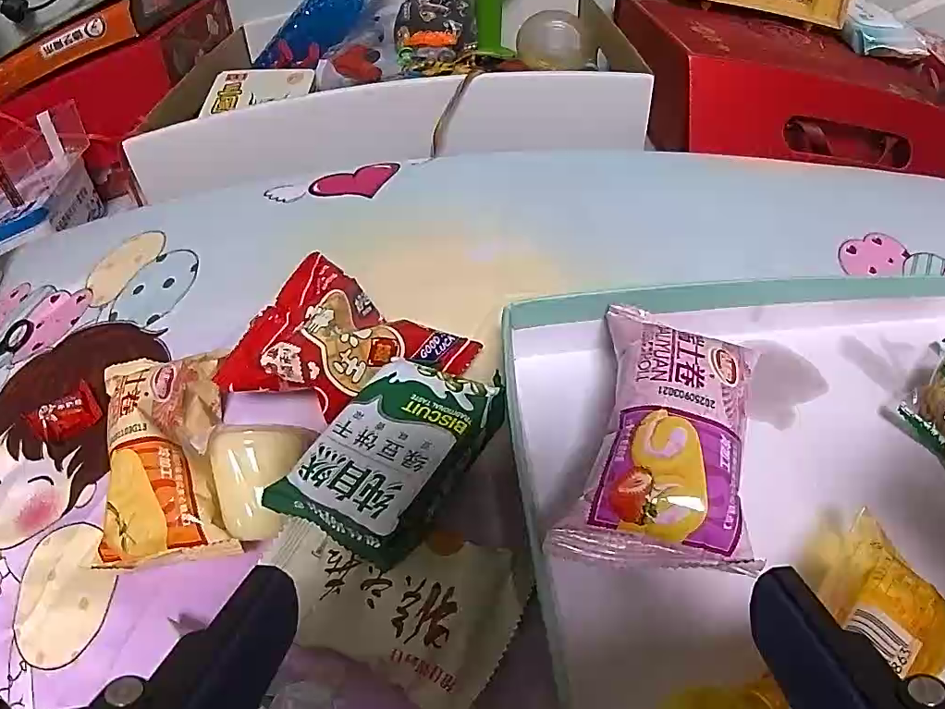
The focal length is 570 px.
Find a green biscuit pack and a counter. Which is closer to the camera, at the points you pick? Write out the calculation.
Green biscuit pack: at (385, 462), depth ~ 16.6 cm
Counter: at (616, 213), depth ~ 30.3 cm
Comparison: 16.6 < 30.3
Closer: green biscuit pack
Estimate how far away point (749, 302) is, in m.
0.237
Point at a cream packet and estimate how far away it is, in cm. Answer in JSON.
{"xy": [412, 610], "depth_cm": 16.2}
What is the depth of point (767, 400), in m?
0.225
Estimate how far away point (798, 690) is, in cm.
8.2
